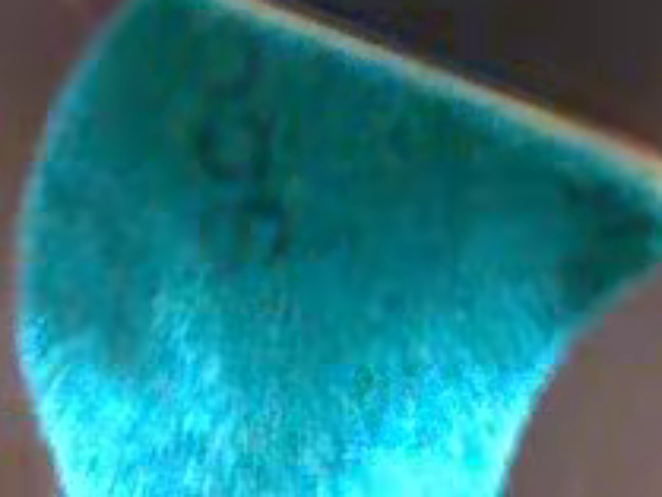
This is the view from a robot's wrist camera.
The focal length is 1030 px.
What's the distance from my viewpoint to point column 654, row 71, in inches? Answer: 5.2 inches
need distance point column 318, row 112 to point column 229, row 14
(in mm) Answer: 15 millimetres
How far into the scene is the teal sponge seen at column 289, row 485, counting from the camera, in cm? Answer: 12.6 centimetres
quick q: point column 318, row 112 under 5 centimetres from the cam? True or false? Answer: false
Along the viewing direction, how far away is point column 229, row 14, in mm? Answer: 119 millimetres
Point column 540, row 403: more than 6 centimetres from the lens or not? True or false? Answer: true
